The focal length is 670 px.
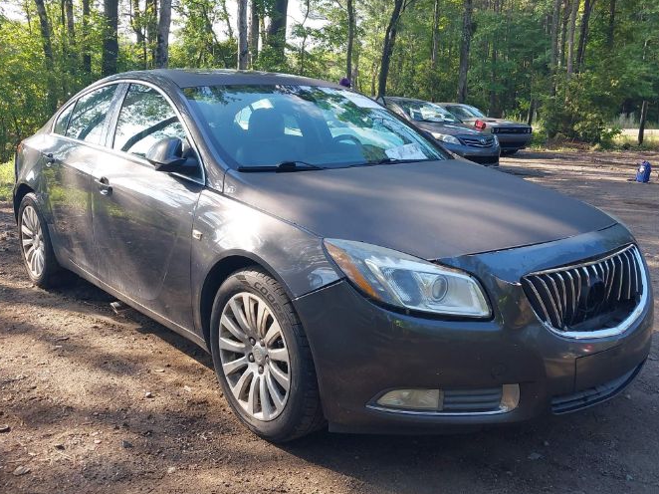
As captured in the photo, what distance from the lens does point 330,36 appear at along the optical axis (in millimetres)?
23379

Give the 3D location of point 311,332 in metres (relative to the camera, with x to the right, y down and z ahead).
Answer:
(-0.08, 0.35, 2.75)

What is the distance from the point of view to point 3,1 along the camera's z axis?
2015 centimetres

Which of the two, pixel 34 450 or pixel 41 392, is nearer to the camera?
pixel 34 450

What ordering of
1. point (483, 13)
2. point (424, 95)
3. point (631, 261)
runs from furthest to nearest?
point (483, 13), point (424, 95), point (631, 261)

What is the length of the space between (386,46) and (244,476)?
3979 cm

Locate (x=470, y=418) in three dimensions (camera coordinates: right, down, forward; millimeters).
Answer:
(563, 687, 2684)

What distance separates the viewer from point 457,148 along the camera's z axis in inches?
576

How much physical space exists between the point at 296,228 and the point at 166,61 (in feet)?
46.0

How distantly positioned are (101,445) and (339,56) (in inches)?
1130

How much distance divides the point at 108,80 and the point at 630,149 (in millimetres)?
22279

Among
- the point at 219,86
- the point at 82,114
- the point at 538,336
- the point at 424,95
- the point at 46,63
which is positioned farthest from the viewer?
the point at 424,95

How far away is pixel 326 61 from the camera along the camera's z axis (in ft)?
81.0

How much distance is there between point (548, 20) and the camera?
48.1 metres

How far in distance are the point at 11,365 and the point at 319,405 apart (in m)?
2.09

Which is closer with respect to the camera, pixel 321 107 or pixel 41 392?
pixel 41 392

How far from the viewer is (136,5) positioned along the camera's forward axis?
25097 millimetres

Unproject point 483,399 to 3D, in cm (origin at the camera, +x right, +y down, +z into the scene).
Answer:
(62, 61, 270)

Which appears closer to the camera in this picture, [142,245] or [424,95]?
[142,245]

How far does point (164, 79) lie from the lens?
13.7 feet

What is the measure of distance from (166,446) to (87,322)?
1875mm

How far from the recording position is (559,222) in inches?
124

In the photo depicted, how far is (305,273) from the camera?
2.79m
